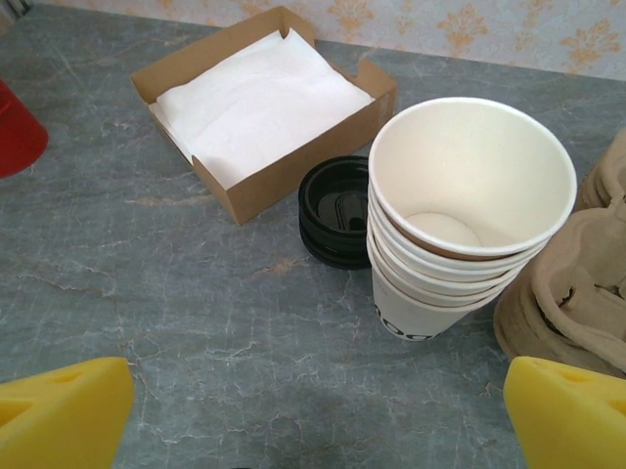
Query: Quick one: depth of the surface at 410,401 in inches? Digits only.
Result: 11.2
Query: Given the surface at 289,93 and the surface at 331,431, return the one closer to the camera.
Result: surface at 331,431
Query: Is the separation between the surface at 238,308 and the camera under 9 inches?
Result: Nope
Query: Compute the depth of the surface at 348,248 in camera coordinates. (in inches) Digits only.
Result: 11.8
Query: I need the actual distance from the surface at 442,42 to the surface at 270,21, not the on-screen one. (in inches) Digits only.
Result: 8.7
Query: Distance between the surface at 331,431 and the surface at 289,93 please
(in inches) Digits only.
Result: 13.6
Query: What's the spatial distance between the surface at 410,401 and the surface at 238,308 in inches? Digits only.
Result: 6.2
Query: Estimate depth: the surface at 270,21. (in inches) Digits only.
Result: 18.8
